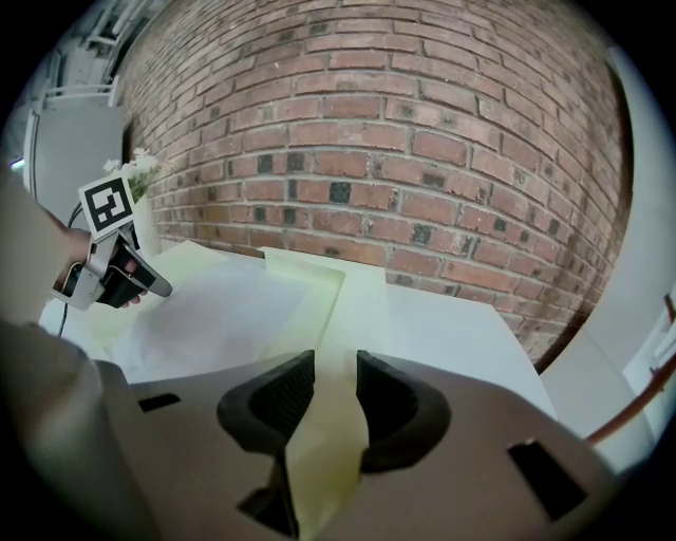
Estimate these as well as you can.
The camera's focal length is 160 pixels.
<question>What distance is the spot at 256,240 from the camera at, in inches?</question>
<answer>15.3</answer>
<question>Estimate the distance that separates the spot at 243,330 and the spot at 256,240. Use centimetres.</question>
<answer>28.4</answer>
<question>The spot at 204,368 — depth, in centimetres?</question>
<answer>13.1</answer>
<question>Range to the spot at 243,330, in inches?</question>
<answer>6.7</answer>
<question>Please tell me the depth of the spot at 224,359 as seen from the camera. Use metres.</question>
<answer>0.140</answer>
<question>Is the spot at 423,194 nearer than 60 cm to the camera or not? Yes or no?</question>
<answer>Yes</answer>
